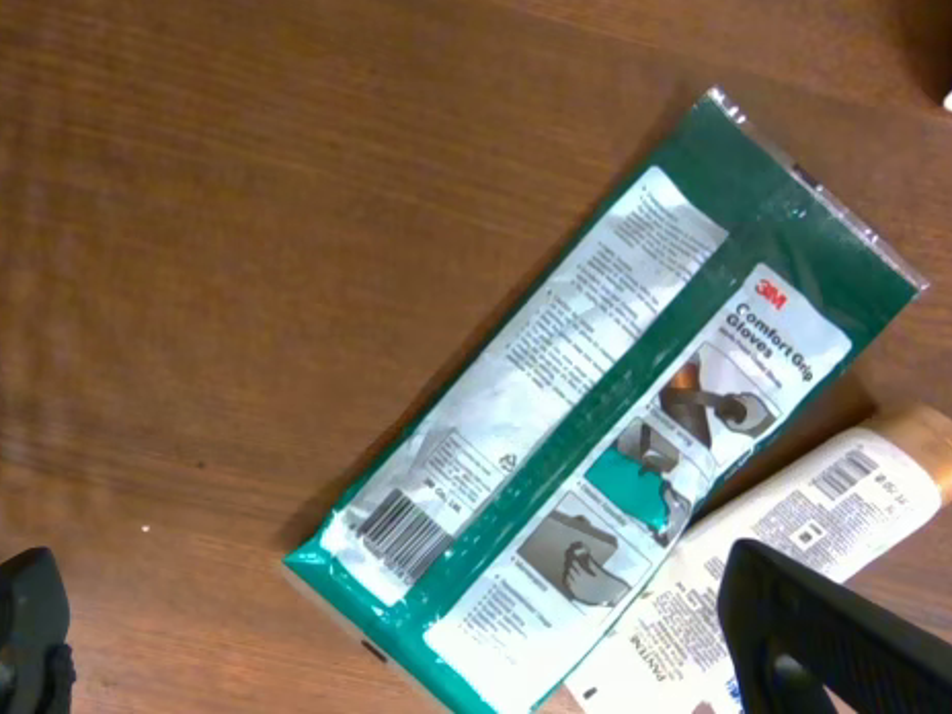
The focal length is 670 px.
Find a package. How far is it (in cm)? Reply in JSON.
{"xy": [721, 290], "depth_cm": 31.9}
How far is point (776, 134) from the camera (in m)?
0.33
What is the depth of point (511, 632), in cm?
31.8
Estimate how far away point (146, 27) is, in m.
0.32
